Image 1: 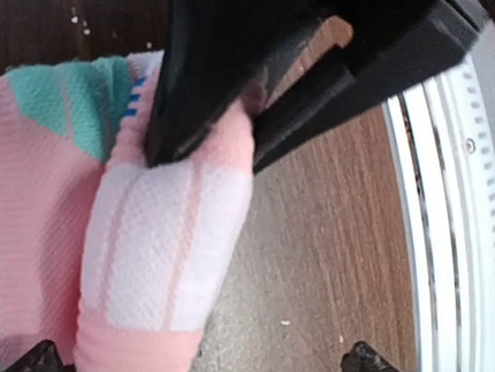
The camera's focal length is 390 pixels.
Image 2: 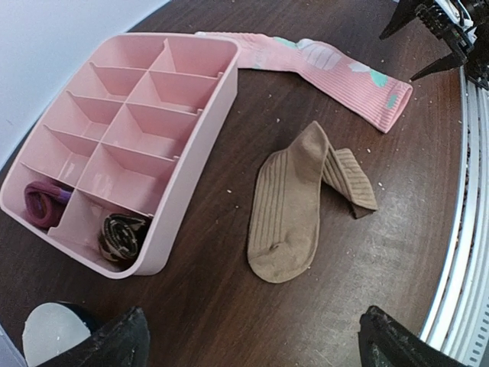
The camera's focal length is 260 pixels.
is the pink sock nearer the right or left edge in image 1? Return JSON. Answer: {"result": "left"}
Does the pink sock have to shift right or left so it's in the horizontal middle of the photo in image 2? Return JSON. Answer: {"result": "left"}
